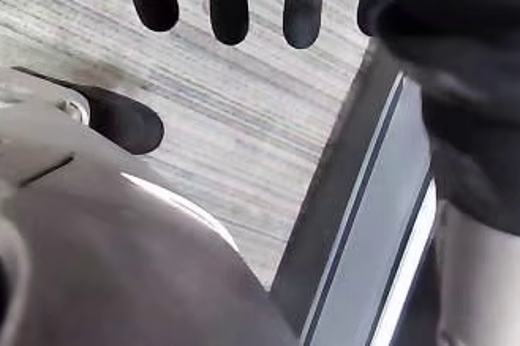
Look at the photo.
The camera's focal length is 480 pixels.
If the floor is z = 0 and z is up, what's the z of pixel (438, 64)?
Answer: 21.7in.
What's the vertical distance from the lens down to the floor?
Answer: 23.9in.
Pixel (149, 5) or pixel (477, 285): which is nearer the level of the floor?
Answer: Pixel (149, 5).
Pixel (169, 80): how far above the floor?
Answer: 0.0in.
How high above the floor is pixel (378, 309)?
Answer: 5.4in.
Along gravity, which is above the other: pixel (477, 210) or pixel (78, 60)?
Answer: Pixel (477, 210).
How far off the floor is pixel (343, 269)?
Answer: 5.4in.
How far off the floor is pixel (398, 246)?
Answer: 5.4in.
